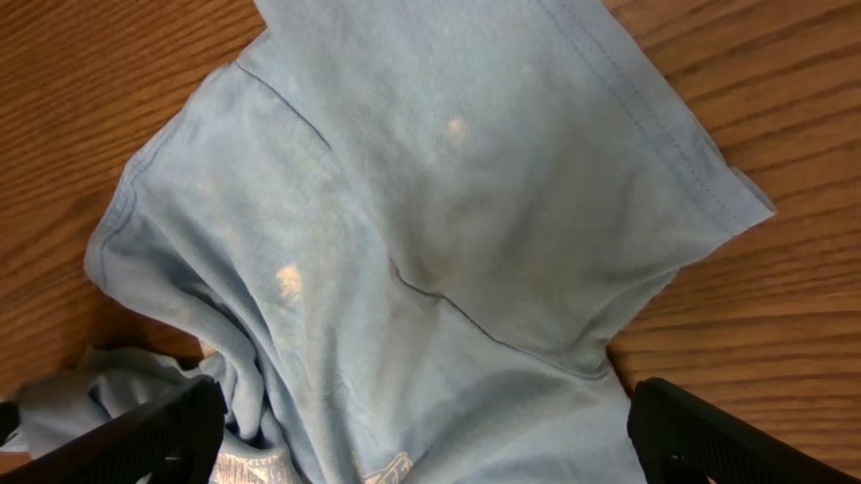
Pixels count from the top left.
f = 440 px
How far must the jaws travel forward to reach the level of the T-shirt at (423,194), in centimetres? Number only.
10.4

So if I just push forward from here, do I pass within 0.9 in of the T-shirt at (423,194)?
Yes.

